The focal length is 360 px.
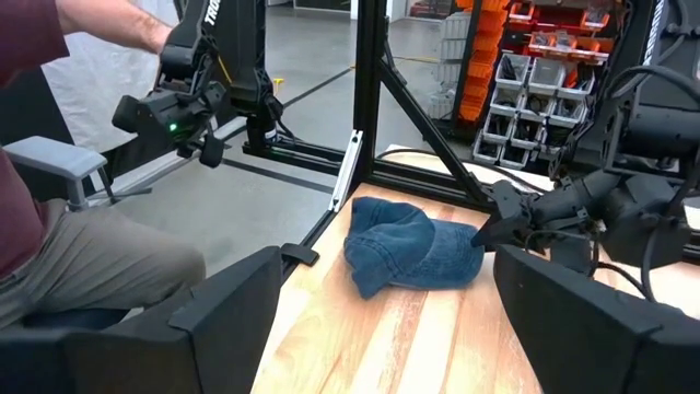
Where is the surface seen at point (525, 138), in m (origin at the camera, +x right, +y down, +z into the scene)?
(1.050, -0.367, 2.124)

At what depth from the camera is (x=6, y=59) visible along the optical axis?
54.6 cm

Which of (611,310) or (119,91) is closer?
(611,310)

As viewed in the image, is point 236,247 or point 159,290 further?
point 236,247

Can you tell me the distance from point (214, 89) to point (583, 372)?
1.976ft

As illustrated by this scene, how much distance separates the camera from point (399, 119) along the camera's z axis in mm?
3080

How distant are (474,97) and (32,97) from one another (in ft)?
8.131

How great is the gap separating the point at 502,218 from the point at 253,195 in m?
1.840

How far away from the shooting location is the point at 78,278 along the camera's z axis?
64.7 cm

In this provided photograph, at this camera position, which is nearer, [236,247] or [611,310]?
[611,310]

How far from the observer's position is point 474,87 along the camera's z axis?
2474 millimetres

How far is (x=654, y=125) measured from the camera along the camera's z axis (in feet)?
1.116

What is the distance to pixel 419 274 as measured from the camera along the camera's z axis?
0.473 metres

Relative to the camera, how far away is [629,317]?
0.062 metres

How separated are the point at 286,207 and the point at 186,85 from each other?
4.830 feet

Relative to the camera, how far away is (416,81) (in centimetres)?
367.3

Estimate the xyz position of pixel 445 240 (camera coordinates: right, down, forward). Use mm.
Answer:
(131, 56, 490)

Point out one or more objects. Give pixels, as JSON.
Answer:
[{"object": "seated person", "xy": [66, 220]}]
